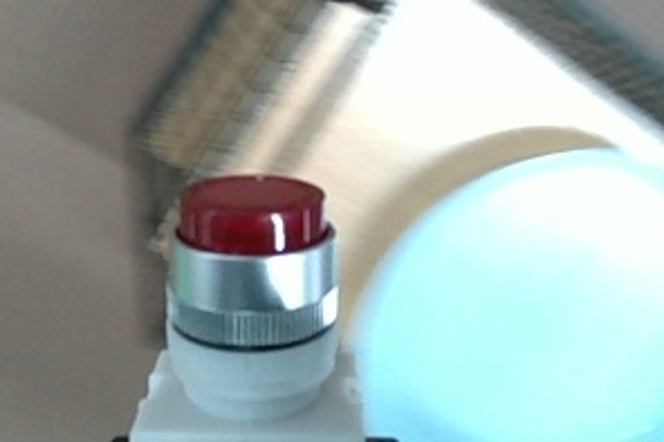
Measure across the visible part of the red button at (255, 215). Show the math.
Real size ≈ 2.2 cm
Edges: (180, 215), (324, 215)
Size in the image = 324 - 180 = 144 px
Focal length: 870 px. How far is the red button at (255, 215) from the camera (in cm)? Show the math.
Depth = focal length * real size / size in the image = 870 * 2.2 / 144 = 13.3 cm
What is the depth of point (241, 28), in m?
0.45
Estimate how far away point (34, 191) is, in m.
0.49
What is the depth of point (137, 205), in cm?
50.6
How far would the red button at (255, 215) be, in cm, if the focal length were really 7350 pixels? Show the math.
Depth = focal length * real size / size in the image = 7350 * 2.2 / 144 = 112.3 cm
